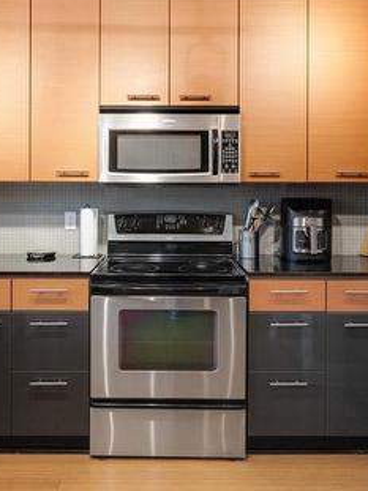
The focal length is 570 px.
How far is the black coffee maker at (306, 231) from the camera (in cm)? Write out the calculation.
Opposite edges: (306, 197), (306, 264)
Actual size ≈ 36.4 cm
Apparent size = 264 − 197 = 67 px
Distance = focal length × actual size / apparent size = 570 × 36.4 / 67 = 309.7 cm
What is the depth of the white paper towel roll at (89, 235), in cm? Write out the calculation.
Opposite edges: (88, 206), (88, 257)
Actual size ≈ 29.0 cm
Apparent size = 257 − 206 = 51 px
Distance = focal length × actual size / apparent size = 570 × 29.0 / 51 = 324.1 cm
